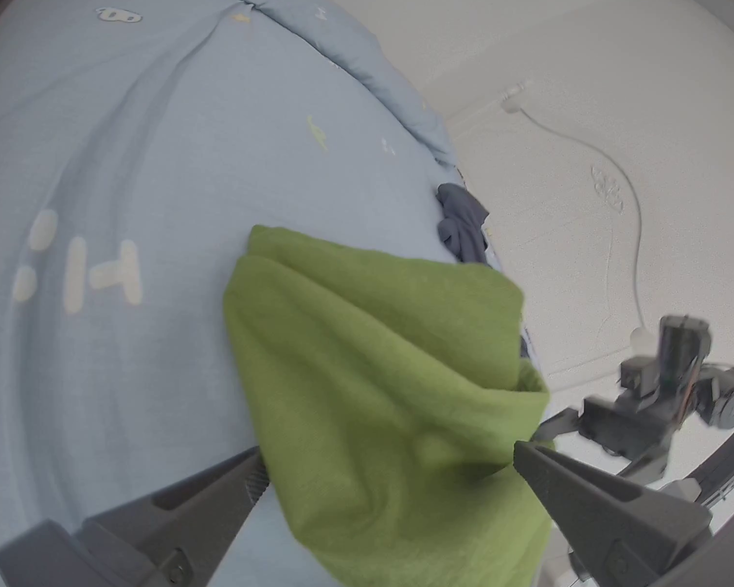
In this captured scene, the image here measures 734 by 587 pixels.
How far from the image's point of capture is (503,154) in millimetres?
990

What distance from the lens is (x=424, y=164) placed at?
58.2 cm

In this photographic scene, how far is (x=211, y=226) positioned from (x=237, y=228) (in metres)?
0.01

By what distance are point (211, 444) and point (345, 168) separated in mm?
246

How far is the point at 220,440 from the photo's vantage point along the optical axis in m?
0.08

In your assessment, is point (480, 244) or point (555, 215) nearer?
point (480, 244)

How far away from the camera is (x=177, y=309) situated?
8.6 centimetres

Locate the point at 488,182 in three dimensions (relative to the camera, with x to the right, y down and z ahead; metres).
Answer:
(0.538, -0.524, 1.034)

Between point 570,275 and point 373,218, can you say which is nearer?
point 373,218

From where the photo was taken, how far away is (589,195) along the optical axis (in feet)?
2.44

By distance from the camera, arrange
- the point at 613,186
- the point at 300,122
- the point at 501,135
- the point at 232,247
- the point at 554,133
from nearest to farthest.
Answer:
the point at 232,247 < the point at 300,122 < the point at 613,186 < the point at 554,133 < the point at 501,135

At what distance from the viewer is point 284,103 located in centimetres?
20.9

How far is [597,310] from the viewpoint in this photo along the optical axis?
0.70 metres

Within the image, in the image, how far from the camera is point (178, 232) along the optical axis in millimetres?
97

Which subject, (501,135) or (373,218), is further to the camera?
(501,135)

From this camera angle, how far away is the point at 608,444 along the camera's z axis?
14.7cm

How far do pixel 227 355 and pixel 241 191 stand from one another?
0.09 metres

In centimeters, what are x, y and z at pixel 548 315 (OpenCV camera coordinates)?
(70.2, 7.4, 82.5)

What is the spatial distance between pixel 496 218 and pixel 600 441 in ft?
3.35

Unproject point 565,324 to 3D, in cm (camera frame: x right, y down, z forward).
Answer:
(75.3, 10.1, 77.8)

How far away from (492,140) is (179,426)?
1404mm

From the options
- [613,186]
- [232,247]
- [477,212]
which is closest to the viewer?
[232,247]

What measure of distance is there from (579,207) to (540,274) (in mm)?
325
